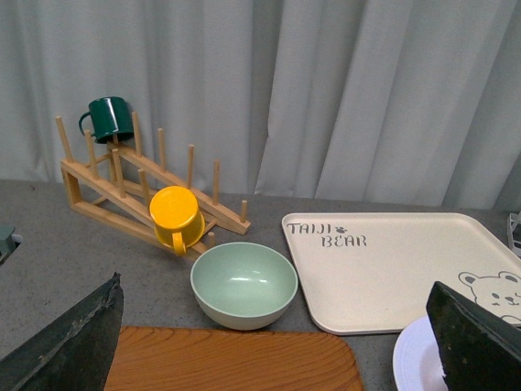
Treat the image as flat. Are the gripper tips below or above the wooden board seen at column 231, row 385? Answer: Above.
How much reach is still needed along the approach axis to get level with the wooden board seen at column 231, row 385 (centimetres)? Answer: About 16.7 centimetres.
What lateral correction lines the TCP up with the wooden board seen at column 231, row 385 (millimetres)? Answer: 18 millimetres to the left.
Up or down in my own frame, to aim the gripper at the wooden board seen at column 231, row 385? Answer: Down.
